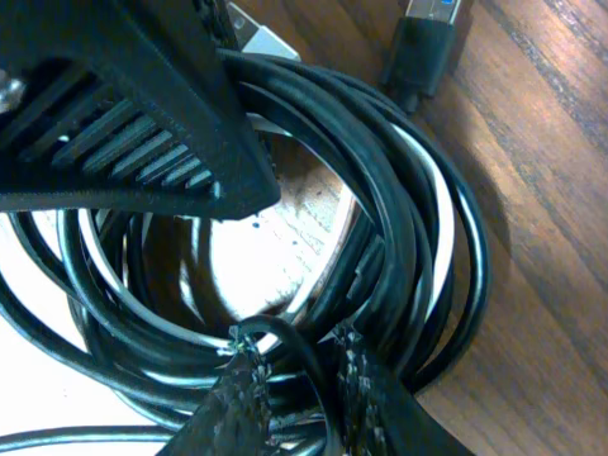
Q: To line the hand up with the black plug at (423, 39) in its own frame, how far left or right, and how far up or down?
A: 3 cm right; 7 cm up
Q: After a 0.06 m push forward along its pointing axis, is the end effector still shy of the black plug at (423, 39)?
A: no
